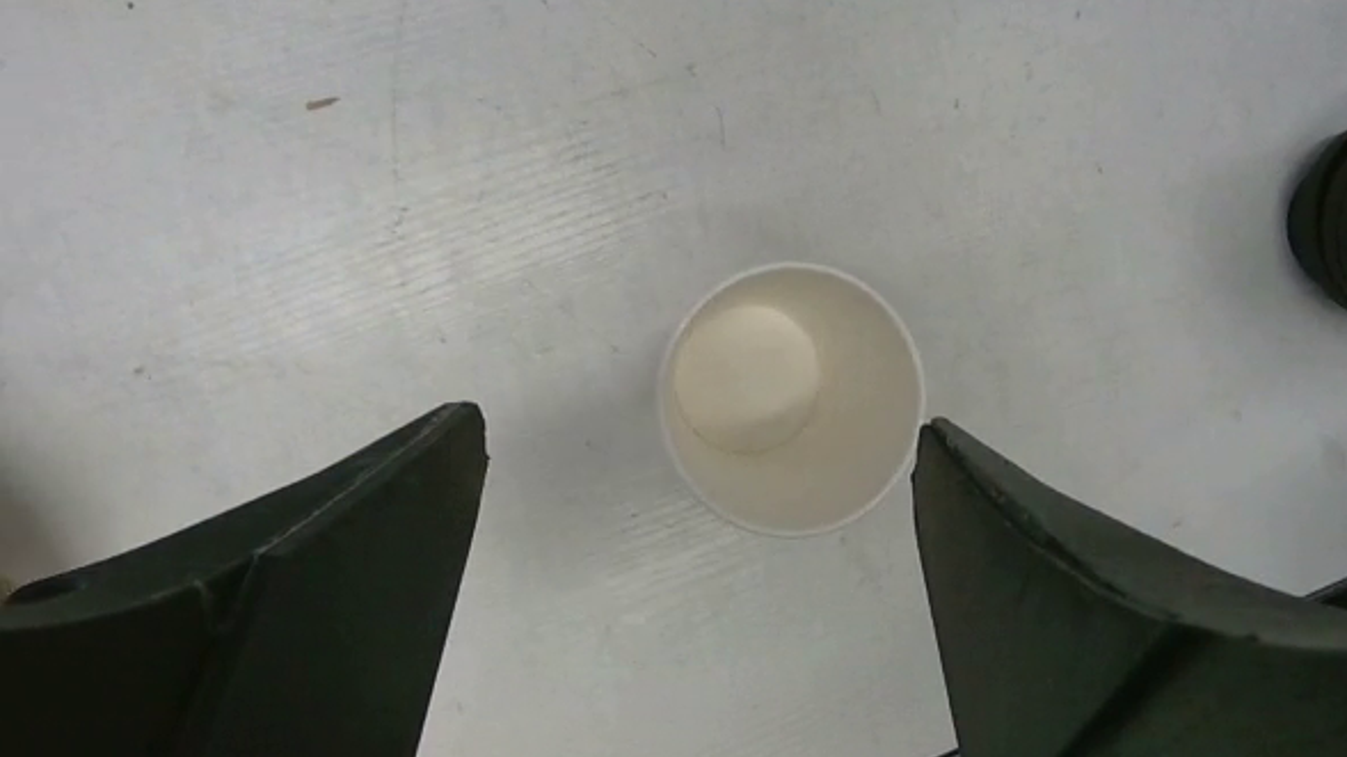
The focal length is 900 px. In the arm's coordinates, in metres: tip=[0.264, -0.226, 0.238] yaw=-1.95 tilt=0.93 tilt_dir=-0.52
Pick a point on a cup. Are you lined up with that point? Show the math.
Cup: at (792, 373)
Where the gripper would land, going straight down: (624, 386)
Error right in the image ≈ 0.070 m
Error up in the image ≈ 0.005 m
Image right, in the arm's axes = (cos(yaw), sin(yaw)) = (cos(-1.95), sin(-1.95)) = (-0.370, -0.929)
Image up, in the arm's axes = (-sin(yaw), cos(yaw)) = (0.929, -0.370)
Move = error right × image right + error up × image up = 0.070 × (-0.370, -0.929) + 0.005 × (0.929, -0.370) = (-0.021, -0.067) m
New position = tip + move = (0.264, -0.226) + (-0.021, -0.067) = (0.243, -0.293) m
Distance to move = √((-0.021)² + (-0.067)²) = 0.070 m
Lined up (within 0.02 m)? 0.070 ≥ 0.02, so no
